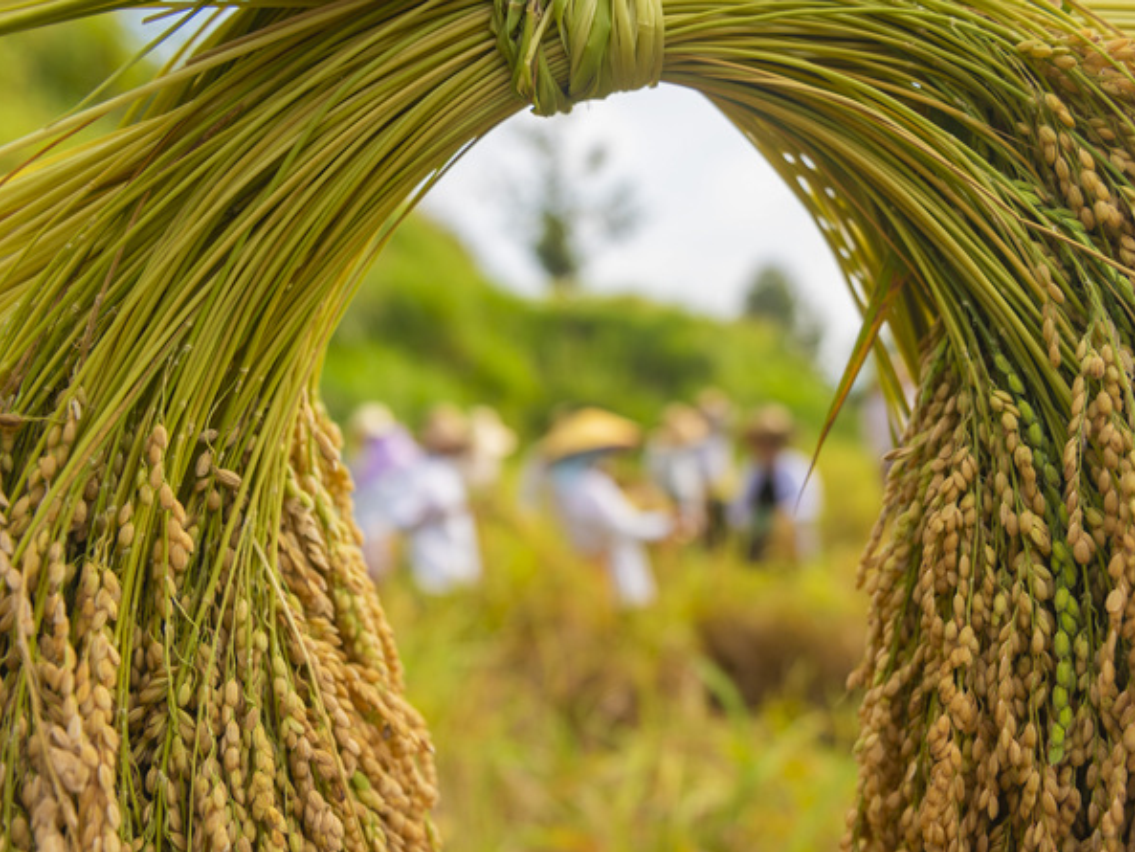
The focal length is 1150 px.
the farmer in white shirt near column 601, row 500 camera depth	4.60 metres
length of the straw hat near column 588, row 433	0.42 metres
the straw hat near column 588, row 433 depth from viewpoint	4.73 metres
